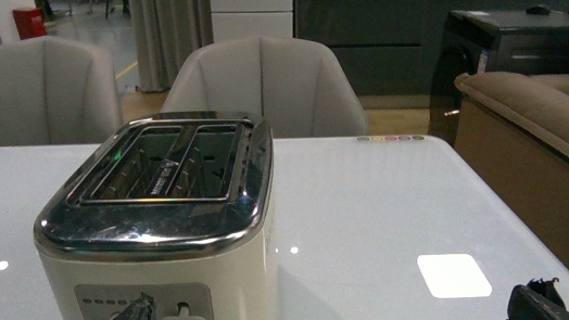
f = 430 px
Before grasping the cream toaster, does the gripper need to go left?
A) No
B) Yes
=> B
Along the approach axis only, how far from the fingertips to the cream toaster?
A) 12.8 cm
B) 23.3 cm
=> A
